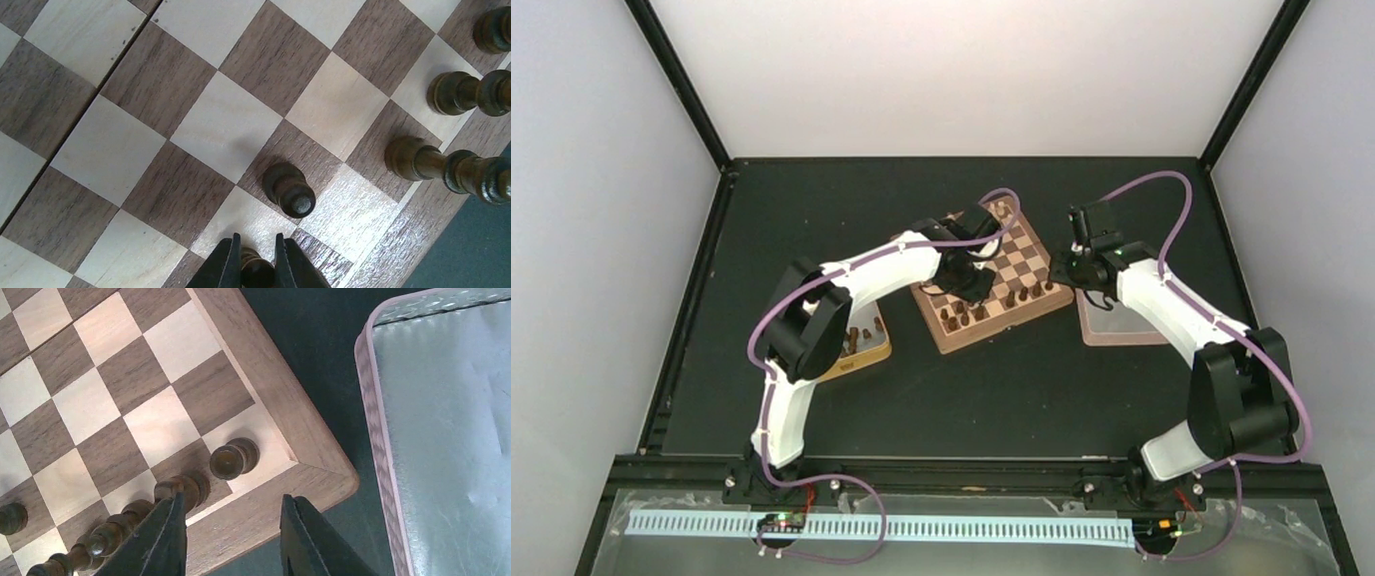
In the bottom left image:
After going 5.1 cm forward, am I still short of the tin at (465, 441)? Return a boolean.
true
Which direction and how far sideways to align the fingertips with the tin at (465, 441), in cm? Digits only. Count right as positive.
10.8
